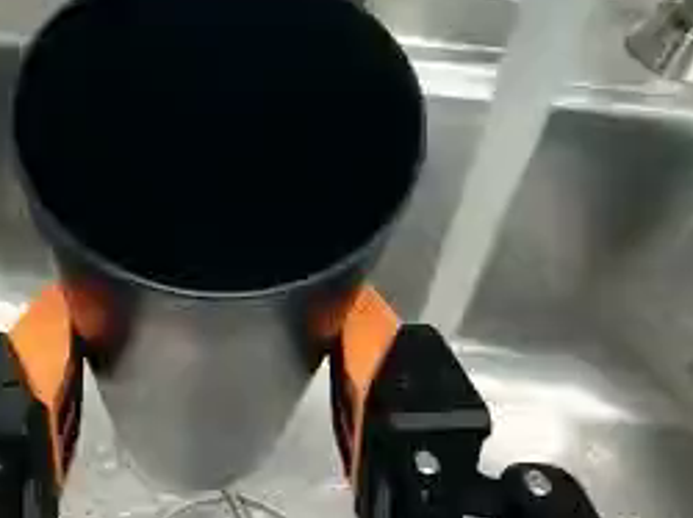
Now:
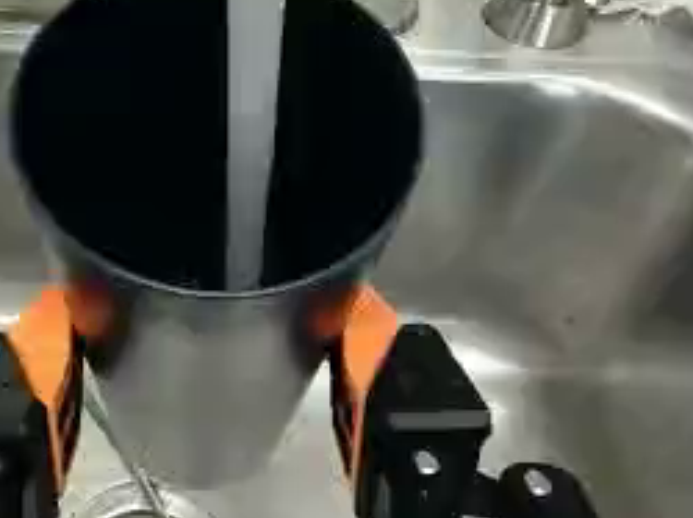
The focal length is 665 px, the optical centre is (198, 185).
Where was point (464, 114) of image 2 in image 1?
[592, 146]
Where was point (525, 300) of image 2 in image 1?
[643, 342]
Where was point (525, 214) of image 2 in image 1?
[656, 254]
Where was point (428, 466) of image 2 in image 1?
on the gripper
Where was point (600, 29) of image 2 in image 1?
out of view
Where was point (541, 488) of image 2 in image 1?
on the gripper
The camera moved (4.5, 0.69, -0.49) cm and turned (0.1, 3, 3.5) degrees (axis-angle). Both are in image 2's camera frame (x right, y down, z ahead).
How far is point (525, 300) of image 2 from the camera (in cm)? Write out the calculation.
In image 1: (643, 342)
Lens distortion: small
Corrected for the turn = (643, 342) rotated by (-0.1, -3, -3.5) degrees = (603, 313)
Shift in x = 603 - 525 = 78 px
Pixels from centre = 603 - 198 = 405 px
Depth = (focal length * move right - pixels from centre * move ahead) / shift = (665 * 4.5 - 405 * (-0.49)) / 78 = (2992.5 - (-198.45)) / 78 = 3190.95 / 78 = 40.9 cm
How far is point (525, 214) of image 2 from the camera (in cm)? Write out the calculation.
In image 1: (656, 254)
Lens distortion: small
Corrected for the turn = (656, 254) rotated by (-0.1, -3, -3.5) degrees = (610, 227)
Shift in x = 610 - 525 = 85 px
Pixels from centre = 610 - 198 = 412 px
Depth = (focal length * move right - pixels from centre * move ahead) / shift = (665 * 4.5 - 412 * (-0.49)) / 85 = (2992.5 - (-201.88)) / 85 = 3194.38 / 85 = 37.6 cm
